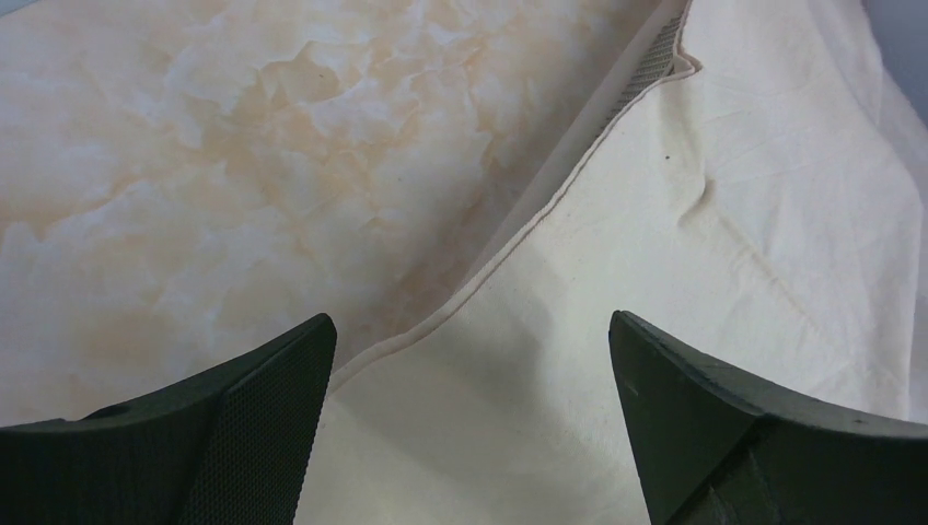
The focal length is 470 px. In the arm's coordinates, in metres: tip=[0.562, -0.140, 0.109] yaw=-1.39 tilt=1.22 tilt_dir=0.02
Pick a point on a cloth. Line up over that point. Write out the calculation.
Cloth: pixel (726, 223)
Going straight down, the gripper lands at: (457, 329)
Offset right in the image ~ 0.176 m
Offset up in the image ~ 0.079 m
Image right, in the arm's axes = (cos(yaw), sin(yaw)) = (cos(-1.39), sin(-1.39)) = (0.180, -0.984)
Image up, in the arm's axes = (-sin(yaw), cos(yaw)) = (0.984, 0.180)
Move = offset right * image right + offset up * image up = 0.176 * (0.180, -0.984) + 0.079 * (0.984, 0.180) = (0.109, -0.159) m
Goal = tip + move = (0.562, -0.140) + (0.109, -0.159) = (0.671, -0.299) m
Distance to move = sqrt(0.109**2 + (-0.159)**2) = 0.193 m
Lined up before moving (within 0.02 m)? 0.193 >= 0.02, so no
